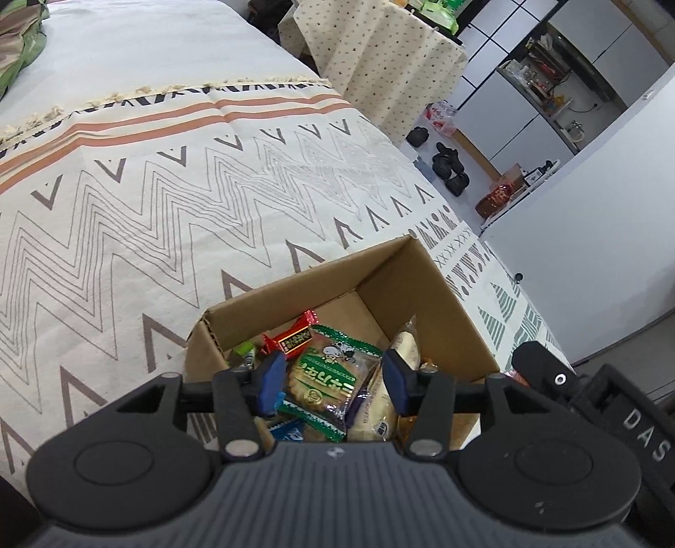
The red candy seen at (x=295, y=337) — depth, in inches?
Estimated at 9.3 in.
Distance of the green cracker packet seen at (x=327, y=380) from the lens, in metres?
0.213 m, roughly.
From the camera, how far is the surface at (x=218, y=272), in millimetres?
Roughly 259 mm from the viewpoint.
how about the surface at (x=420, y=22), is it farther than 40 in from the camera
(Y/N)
N.
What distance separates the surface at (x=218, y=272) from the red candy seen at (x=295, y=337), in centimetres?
Estimated: 9.0 cm.
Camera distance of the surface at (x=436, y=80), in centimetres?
It's about 66.6 cm away.
